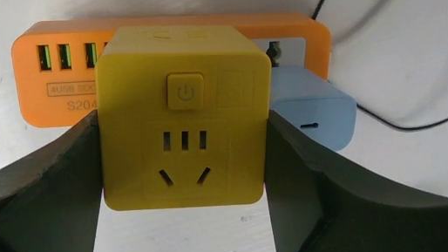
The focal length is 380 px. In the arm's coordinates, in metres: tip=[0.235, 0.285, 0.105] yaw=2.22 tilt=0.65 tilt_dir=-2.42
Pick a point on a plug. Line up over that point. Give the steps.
Plug: at (313, 105)
Spot straight below the gripper: (186, 117)
Offset right in the image: about 0.051 m
Offset up in the image: about 0.003 m
Image right, in the arm's axes = (cos(yaw), sin(yaw)) = (cos(2.22), sin(2.22)) = (-0.605, 0.797)
Image up, in the arm's axes = (-sin(yaw), cos(yaw)) = (-0.797, -0.605)
Move = offset right * image right + offset up * image up = 0.051 * (-0.605, 0.797) + 0.003 * (-0.797, -0.605) = (-0.033, 0.039) m
Target = tip + move = (0.235, 0.285) + (-0.033, 0.039) = (0.202, 0.324) m
Distance to move = sqrt((-0.033)^2 + 0.039^2) = 0.051 m
Lined up before the move (within 0.02 m)? 0.051 >= 0.02, so no
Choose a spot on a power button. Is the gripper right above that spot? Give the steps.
Power button: at (185, 84)
Spot straight below the gripper: (186, 117)
Offset right in the image: about 0.002 m
Offset up in the image: about 0.020 m
Image right, in the arm's axes = (cos(yaw), sin(yaw)) = (cos(2.22), sin(2.22)) = (-0.605, 0.797)
Image up, in the arm's axes = (-sin(yaw), cos(yaw)) = (-0.797, -0.605)
Move = offset right * image right + offset up * image up = 0.002 * (-0.605, 0.797) + 0.020 * (-0.797, -0.605) = (-0.017, -0.011) m
Target = tip + move = (0.235, 0.285) + (-0.017, -0.011) = (0.218, 0.274) m
Distance to move = sqrt((-0.017)^2 + (-0.011)^2) = 0.02025 m
Lined up (within 0.02 m)? 0.02025 >= 0.02, so no
